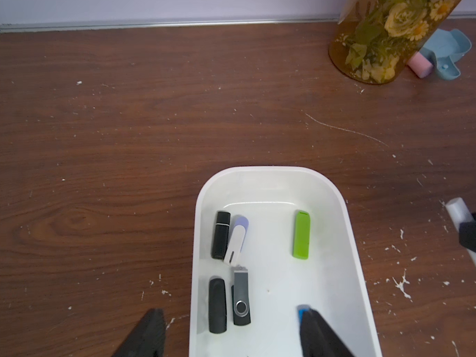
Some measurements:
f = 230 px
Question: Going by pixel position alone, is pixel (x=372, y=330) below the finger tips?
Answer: Yes.

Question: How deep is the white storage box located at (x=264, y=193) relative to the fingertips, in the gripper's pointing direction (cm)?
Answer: 21.2 centimeters.

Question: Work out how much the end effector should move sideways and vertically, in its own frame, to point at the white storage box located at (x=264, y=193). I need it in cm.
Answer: 4.3 centimeters right, 7.5 centimeters down.

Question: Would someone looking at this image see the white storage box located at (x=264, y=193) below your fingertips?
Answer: No.

